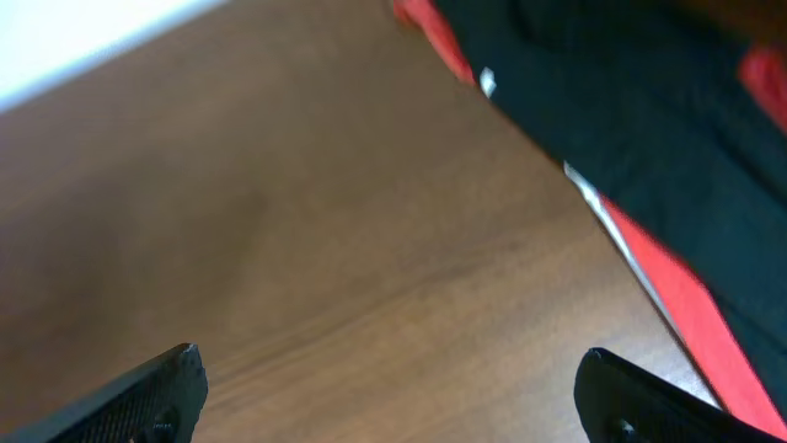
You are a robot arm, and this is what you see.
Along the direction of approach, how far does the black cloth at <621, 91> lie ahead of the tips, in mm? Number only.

323

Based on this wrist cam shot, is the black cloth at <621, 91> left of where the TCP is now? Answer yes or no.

No

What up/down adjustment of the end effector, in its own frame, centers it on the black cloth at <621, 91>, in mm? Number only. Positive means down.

-26

